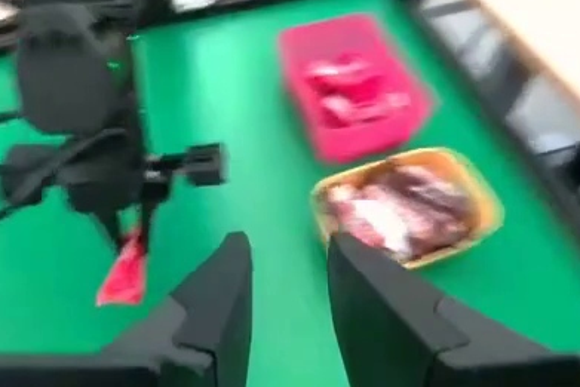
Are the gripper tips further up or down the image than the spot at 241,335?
Up
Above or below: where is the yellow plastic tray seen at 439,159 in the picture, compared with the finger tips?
Above
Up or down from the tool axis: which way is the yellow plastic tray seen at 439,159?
Down
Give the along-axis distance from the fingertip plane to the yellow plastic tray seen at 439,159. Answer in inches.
Approx. 14.7 inches
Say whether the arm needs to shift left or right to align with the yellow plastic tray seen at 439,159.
Right
